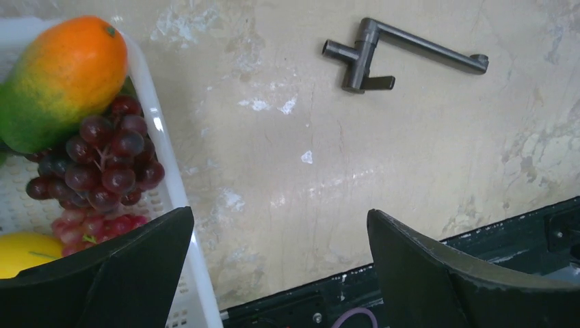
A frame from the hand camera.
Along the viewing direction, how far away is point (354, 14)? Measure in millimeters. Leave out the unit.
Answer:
367
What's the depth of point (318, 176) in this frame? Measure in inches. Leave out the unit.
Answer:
15.5
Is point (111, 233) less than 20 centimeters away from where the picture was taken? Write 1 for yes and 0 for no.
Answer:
0
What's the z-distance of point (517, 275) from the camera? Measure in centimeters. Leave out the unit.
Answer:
7.3
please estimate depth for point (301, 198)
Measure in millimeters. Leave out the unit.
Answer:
394
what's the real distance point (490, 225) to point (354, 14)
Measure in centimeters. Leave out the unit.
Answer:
39.7
